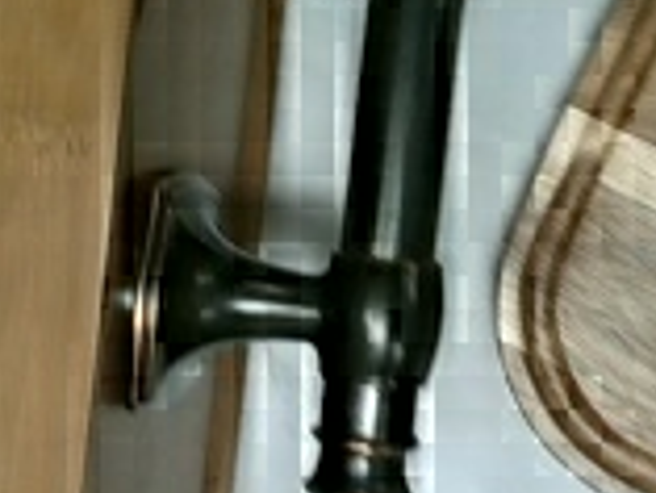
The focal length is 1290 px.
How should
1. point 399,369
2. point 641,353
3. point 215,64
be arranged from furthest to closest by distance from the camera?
1. point 641,353
2. point 215,64
3. point 399,369

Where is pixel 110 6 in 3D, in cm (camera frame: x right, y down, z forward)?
(-4.0, -4.4, 23.9)

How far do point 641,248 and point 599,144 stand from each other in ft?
0.10

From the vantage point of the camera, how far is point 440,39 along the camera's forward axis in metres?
0.28

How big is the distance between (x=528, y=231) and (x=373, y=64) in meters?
0.08

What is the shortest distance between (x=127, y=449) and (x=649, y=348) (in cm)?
14.1

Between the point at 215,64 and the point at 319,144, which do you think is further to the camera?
the point at 319,144

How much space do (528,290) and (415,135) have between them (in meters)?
0.08

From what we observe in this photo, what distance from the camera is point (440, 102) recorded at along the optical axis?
0.913 feet

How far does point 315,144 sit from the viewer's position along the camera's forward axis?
1.182 feet

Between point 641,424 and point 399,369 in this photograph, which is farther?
point 641,424

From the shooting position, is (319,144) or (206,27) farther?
(319,144)

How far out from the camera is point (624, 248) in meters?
0.33

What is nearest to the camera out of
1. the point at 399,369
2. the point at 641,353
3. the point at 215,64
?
the point at 399,369

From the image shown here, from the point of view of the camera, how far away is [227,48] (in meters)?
0.31

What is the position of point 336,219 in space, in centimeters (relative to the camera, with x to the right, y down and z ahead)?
(0.2, -0.8, 36.1)

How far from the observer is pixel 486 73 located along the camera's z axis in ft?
1.15

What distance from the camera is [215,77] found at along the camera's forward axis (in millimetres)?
304

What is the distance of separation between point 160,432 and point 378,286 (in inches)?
2.48

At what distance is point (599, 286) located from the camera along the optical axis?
335 mm

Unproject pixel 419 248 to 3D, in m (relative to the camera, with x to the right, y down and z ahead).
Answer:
(0.020, 0.000, 0.278)

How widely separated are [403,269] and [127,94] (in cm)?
7.1

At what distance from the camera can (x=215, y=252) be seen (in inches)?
11.09
